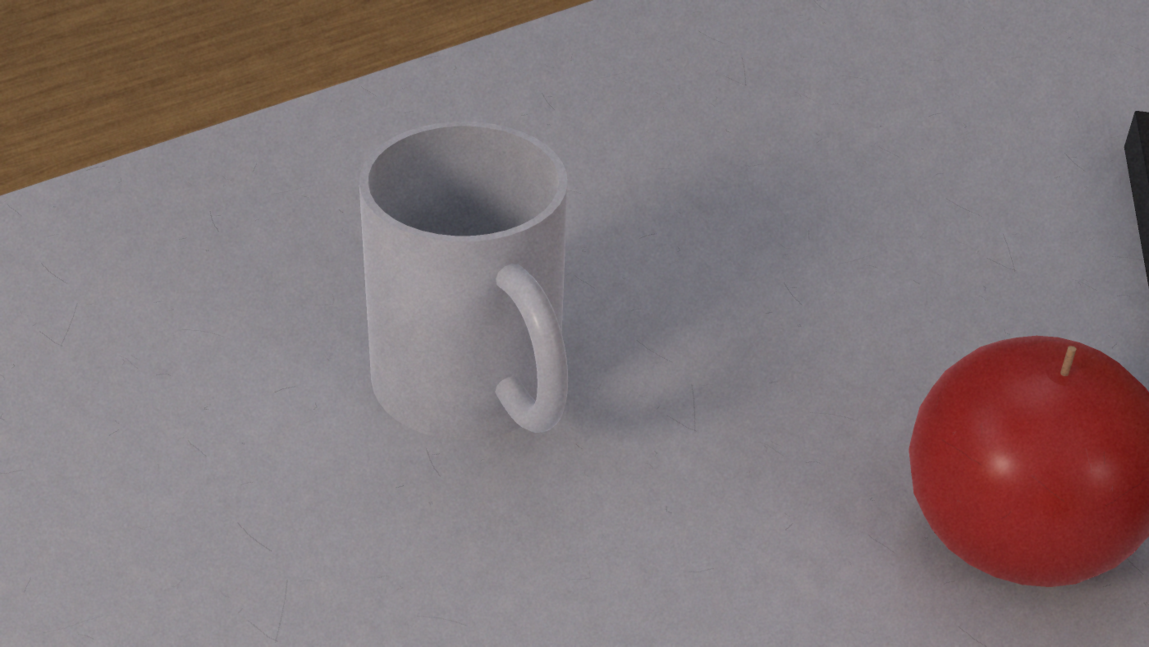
1. How distant is pixel <444, 252> from pixel <1105, 230>, in cm? Reply in plain English.
Around 31.4 cm.
2. is the camera less than 100 cm away from pixel <417, 226>
Yes
3. quick q: pixel <444, 252> under 100 cm from the cam?
Yes
4. How far from pixel <1087, 453> is pixel <812, 418>, in cm? Reply in plain English.
I'd say 12.6 cm.
5. Estimate the distance from the camera to pixel <773, 351>. Give it in cm. Reply in plain English.
Close to 62.4 cm.
6. How far apart, point to point, are pixel <417, 226> and pixel <443, 296>, in cm? Reply in plain English.
About 6.4 cm, straight-line.
7. Compare the depth of pixel <1087, 453> and pixel <1105, 230>. Which is farther? Reply in plain English.
pixel <1105, 230>
